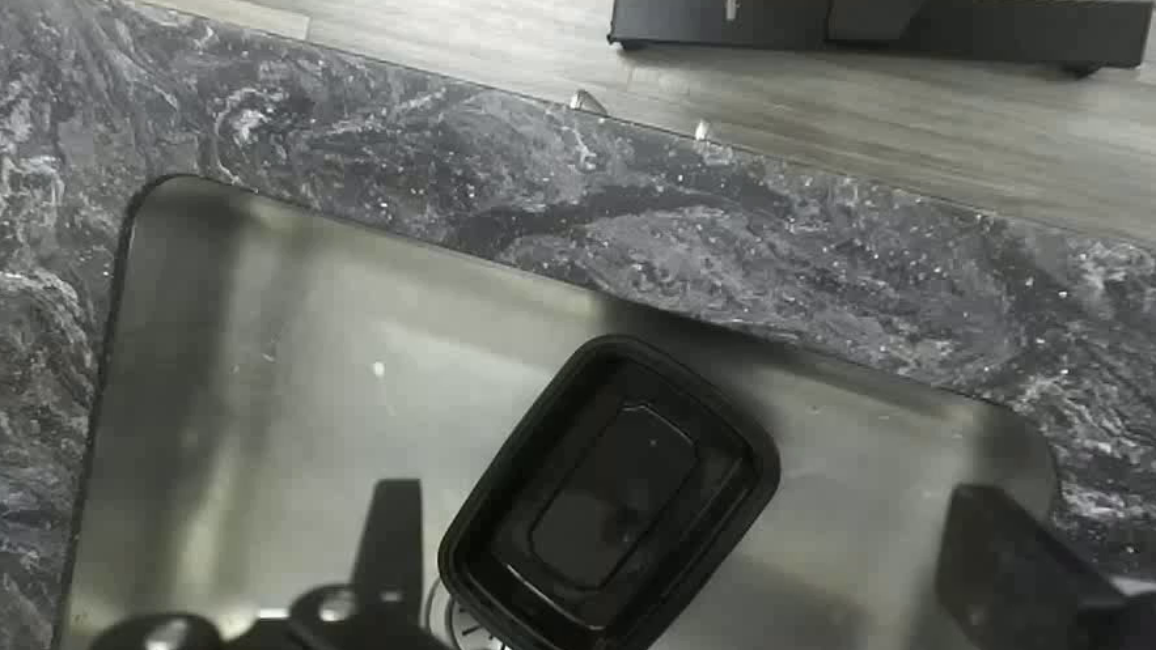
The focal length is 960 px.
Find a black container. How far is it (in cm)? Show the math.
Location: (617, 498)
Opposite edges: (508, 438), (704, 585)
Size in pixels = sqrt((704 - 508)^2 + (585 - 438)^2) = 245 px
True size: about 16.3 cm
Distance from the camera = focal length * true size / size in pixels = 960 * 16.3 / 245 = 63.9 cm
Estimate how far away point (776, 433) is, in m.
0.64
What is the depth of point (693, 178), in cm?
48.5
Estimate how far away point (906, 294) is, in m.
0.47
